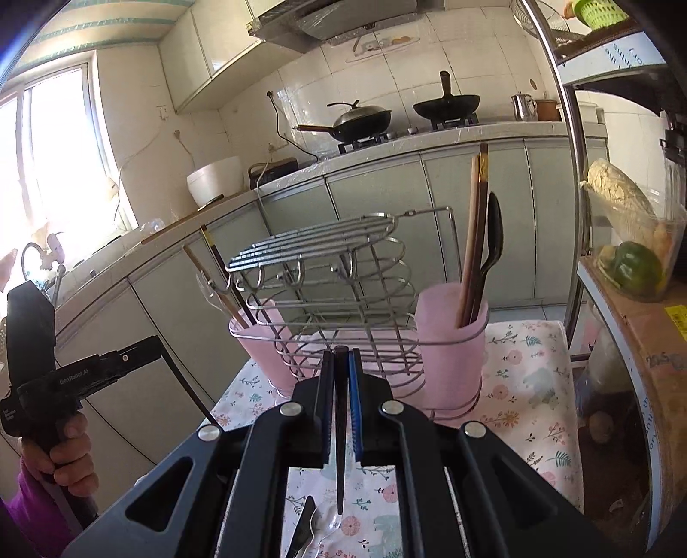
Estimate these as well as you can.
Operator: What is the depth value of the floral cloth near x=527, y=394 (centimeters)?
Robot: 24.0
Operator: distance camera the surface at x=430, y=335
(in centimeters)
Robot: 18.2
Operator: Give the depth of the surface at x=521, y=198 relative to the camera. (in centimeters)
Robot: 74.9
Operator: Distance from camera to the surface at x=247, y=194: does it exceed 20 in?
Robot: yes
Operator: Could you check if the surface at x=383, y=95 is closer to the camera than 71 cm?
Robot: no
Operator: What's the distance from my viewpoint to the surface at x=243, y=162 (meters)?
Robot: 1.693
